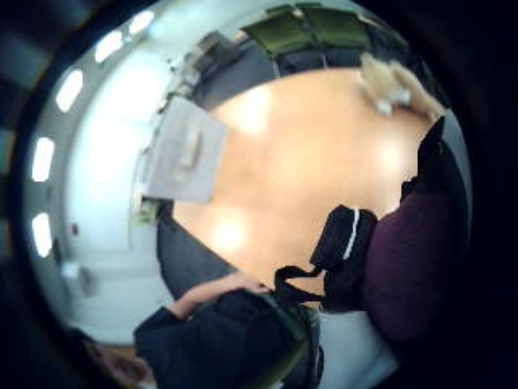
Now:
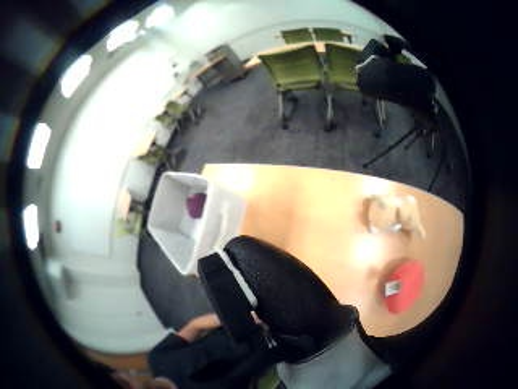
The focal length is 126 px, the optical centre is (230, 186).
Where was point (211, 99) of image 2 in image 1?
[211, 85]
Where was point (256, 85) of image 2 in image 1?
[252, 61]
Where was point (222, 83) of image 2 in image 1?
[220, 68]
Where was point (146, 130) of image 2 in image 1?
[150, 126]
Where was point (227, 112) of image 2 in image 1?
[227, 92]
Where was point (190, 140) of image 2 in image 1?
hidden
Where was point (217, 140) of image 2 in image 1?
hidden
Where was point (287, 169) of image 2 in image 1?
[266, 84]
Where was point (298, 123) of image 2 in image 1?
hidden
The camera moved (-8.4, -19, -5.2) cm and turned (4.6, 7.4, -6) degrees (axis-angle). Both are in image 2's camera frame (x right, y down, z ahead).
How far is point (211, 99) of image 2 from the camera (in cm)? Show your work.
Match in image 1: (211, 85)
Lens distortion: too large to triangulate
Depth: about 268.6 cm
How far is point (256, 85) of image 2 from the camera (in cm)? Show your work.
Match in image 1: (252, 61)
Lens distortion: too large to triangulate
Depth: about 192.2 cm
